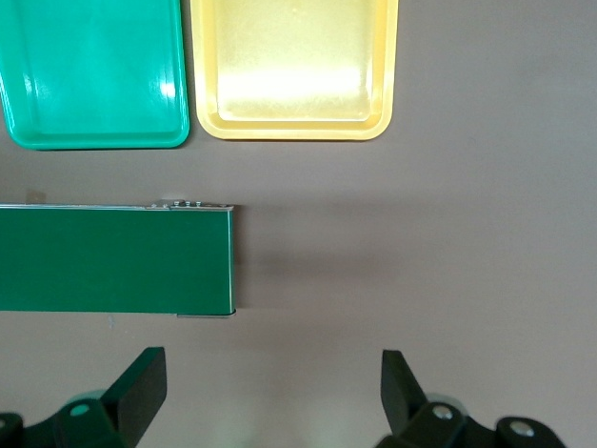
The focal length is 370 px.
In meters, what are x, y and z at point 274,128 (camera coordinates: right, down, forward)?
(-0.033, -0.135, 0.520)

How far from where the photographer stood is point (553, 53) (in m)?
0.503

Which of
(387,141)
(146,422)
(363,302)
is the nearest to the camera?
(146,422)

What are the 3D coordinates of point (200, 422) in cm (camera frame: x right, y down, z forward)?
(-17.2, 34.8, 64.2)

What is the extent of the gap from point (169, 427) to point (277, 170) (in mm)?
490

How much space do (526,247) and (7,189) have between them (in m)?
0.797

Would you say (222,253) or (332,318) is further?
(332,318)

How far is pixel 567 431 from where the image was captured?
0.638 meters

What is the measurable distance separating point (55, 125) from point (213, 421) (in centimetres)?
54.0

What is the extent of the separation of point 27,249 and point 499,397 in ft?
2.538

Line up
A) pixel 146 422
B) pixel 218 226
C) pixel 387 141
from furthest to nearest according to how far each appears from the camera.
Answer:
1. pixel 387 141
2. pixel 218 226
3. pixel 146 422

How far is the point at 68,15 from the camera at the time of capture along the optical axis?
1.633 feet

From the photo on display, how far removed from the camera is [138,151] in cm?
53.8

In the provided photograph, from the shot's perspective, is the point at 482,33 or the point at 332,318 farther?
the point at 332,318

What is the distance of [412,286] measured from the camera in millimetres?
581

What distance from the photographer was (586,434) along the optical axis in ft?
2.094

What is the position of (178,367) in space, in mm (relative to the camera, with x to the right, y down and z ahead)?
(-201, 241, 617)

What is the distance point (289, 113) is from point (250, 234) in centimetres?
18.6

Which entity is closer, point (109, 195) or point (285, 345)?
point (109, 195)

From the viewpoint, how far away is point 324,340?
23.77 inches

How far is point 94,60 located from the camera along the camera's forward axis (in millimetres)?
510

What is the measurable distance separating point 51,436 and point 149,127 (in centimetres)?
49.7

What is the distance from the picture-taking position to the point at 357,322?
0.596 meters
